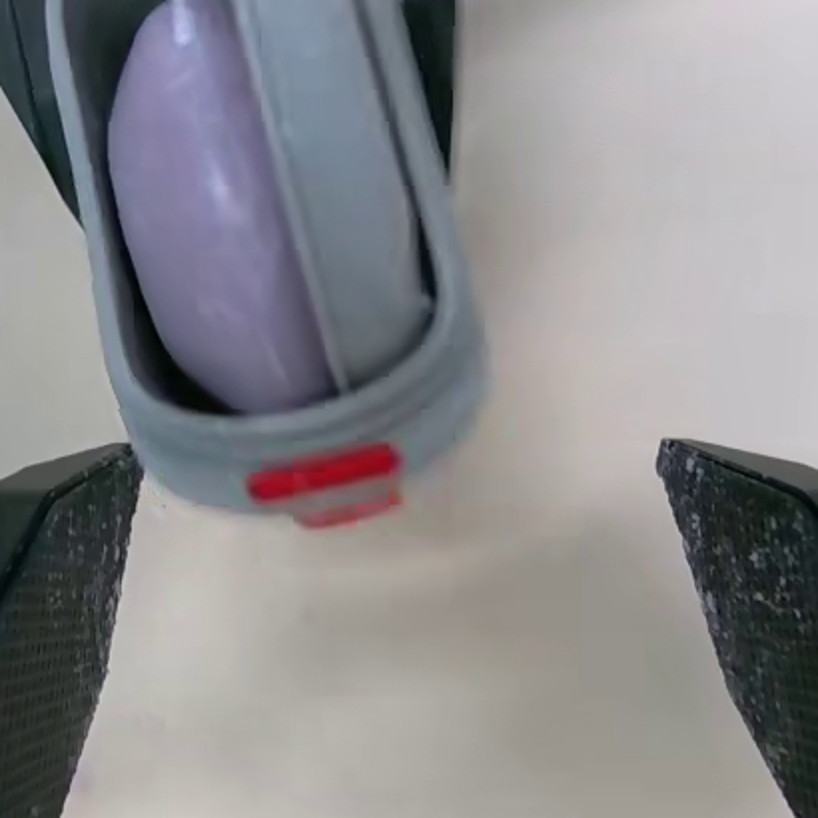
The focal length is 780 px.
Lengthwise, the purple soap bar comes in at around 2 inches.
